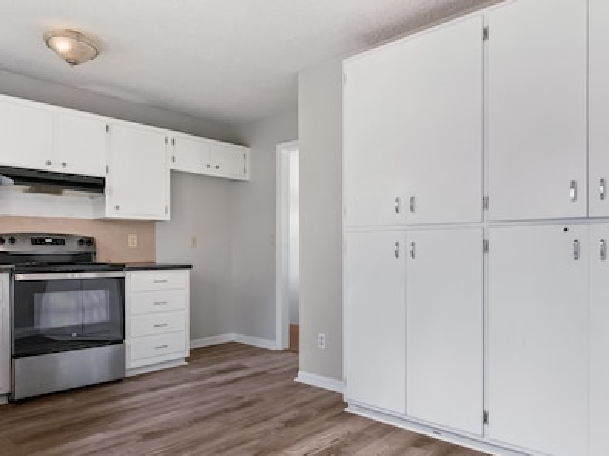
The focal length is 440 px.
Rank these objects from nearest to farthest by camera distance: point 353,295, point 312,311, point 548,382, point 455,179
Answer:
point 548,382 → point 455,179 → point 353,295 → point 312,311

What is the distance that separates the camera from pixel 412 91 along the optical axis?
105 inches

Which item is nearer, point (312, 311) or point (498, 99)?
point (498, 99)

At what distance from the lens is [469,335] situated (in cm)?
235

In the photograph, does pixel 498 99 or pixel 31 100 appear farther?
pixel 31 100

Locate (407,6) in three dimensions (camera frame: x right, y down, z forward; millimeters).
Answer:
(636, -1339, 2750)

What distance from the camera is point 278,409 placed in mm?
2938

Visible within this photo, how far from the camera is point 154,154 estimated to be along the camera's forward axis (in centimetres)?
433

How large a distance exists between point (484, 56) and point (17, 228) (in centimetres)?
373

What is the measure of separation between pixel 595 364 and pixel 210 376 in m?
2.88

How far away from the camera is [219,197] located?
5246 mm

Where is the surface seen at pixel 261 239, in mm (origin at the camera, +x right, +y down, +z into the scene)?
(-476, 143, 4988)

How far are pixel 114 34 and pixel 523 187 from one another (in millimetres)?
2794

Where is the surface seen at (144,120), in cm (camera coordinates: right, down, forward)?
(-163, -108, 467)

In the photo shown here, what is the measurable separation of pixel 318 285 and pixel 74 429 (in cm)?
190

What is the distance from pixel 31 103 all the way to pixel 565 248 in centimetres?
383

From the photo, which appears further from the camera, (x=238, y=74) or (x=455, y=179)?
(x=238, y=74)

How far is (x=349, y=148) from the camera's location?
3032mm

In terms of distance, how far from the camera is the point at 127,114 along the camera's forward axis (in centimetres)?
453

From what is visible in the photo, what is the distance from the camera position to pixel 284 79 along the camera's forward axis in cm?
393

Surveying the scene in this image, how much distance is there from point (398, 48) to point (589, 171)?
135 centimetres

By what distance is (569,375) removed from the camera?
6.52ft

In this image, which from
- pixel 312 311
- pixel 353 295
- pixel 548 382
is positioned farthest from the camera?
pixel 312 311
